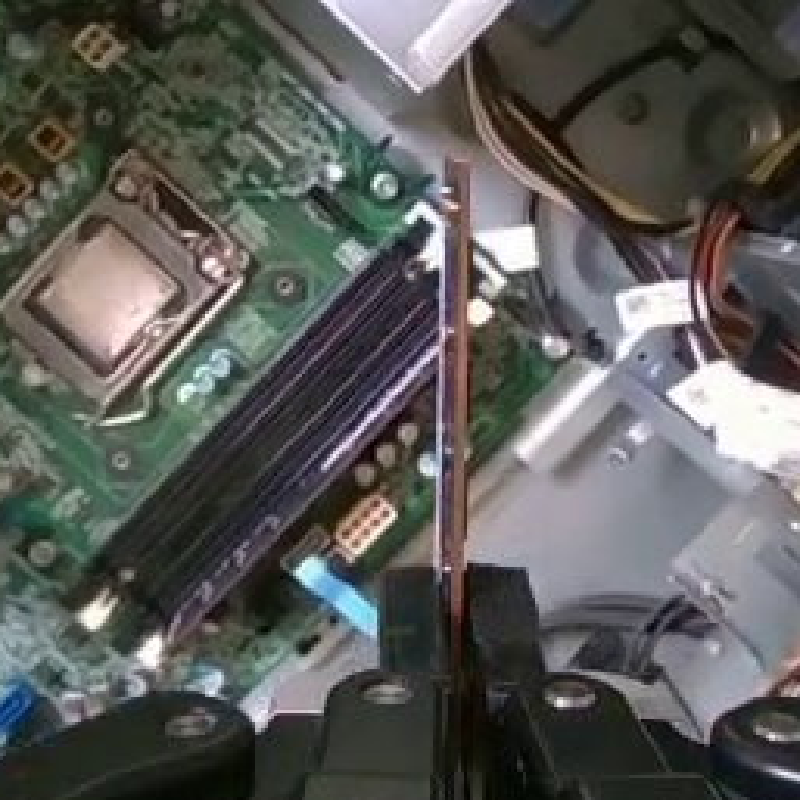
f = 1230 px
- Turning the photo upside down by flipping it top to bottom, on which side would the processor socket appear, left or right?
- Left.
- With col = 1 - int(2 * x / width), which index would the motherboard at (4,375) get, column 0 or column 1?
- Column 1.
